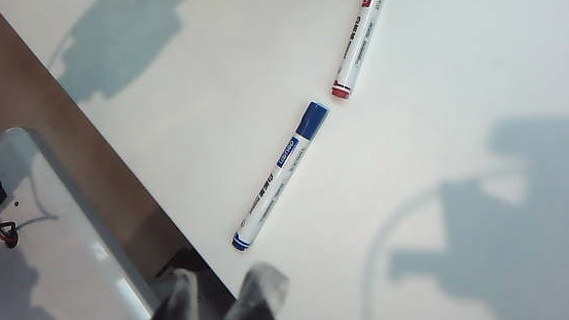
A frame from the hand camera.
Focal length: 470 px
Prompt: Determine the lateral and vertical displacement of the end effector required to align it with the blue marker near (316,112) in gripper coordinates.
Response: 0.048 m right; 0.144 m down

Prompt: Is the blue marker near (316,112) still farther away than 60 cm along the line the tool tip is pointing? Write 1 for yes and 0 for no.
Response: 0

